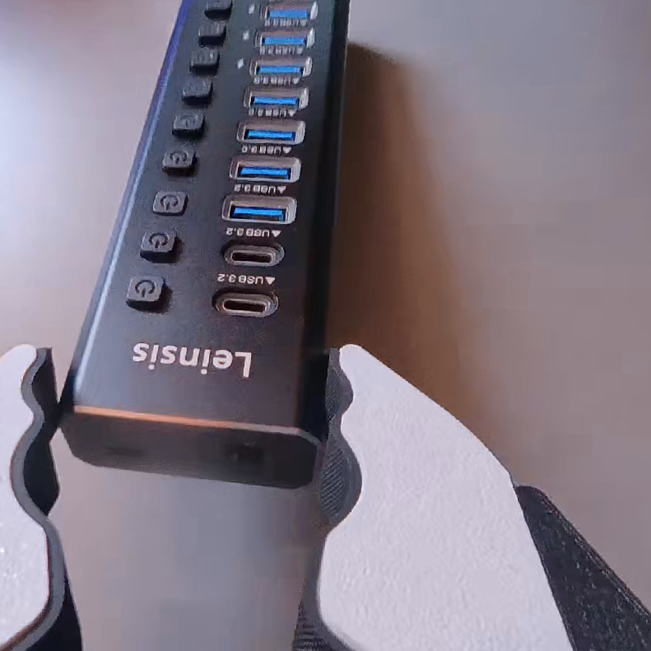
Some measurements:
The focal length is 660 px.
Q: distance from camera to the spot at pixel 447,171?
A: approx. 0.222m
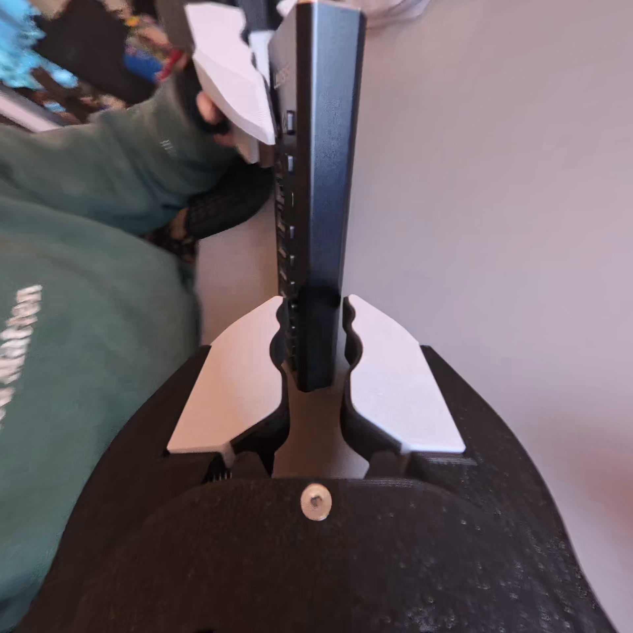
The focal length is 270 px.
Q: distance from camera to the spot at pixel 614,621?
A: approx. 0.093m
